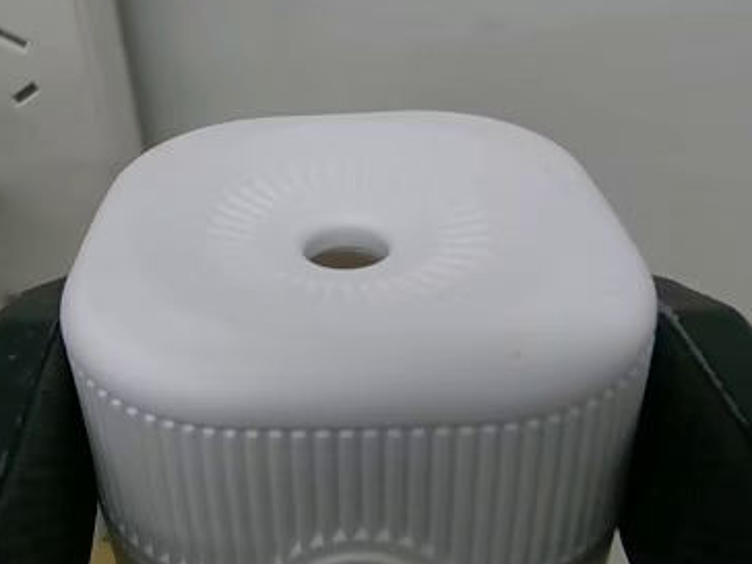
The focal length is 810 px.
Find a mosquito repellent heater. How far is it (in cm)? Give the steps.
Position in the image: (362, 331)
Opposite edges: (83, 406), (637, 406)
Apparent size = 637 - 83 = 554 px
True size: about 4.9 cm
Distance from the camera = focal length * true size / apparent size = 810 * 4.9 / 554 = 7.2 cm
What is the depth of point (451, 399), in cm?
6.3
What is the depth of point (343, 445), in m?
0.064
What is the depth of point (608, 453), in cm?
7.0
